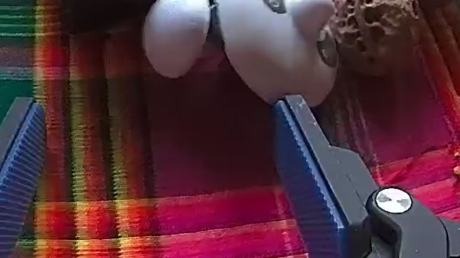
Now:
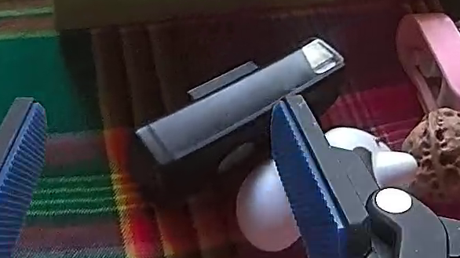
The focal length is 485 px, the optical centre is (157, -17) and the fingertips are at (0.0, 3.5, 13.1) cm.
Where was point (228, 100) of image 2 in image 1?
out of view
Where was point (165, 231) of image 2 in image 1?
[75, 58]
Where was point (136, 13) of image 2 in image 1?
out of view
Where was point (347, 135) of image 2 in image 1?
out of view
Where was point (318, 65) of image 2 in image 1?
out of view
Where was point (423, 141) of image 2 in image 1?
out of view
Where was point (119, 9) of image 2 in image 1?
out of view
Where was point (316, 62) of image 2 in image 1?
out of view
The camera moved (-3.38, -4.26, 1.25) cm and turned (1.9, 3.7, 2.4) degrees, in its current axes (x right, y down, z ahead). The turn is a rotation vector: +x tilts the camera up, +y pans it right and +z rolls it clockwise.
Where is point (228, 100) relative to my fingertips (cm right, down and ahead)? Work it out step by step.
Match in image 1: out of view, so can't triangulate
Estimated depth ≈ 12.7 cm
Right of the camera = (x − centre x) × depth ÷ focal length = (228 − 157) × 12.7 ÷ 485 = 1.9 cm
Down from the camera = (y − centre y) × depth ÷ focal length = (100 − (-17)) × 12.7 ÷ 485 = 3.1 cm
From the fingertips = (right, down, depth) − fingertips = (1.9, 3.1, 12.7) − (0.0, 3.5, 13.1) = (1.9, -0.4, -0.4) cm
Would the fingertips close on that exact spot? yes
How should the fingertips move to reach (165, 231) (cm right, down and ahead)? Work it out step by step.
Match in image 1: (75, 58)
Lens distortion: too large to triangulate
Estimated depth ≈ 12.4 cm
Right of the camera ≈ 0.2 cm
Down from the camera ≈ 7.0 cm
From the fingertips = (right, down, depth) − fingertips = (0.2, 7.0, 12.4) − (0.0, 3.5, 13.1) = (0.2, 3.5, -0.7) cm
Would the fingertips close on that exact spot? no
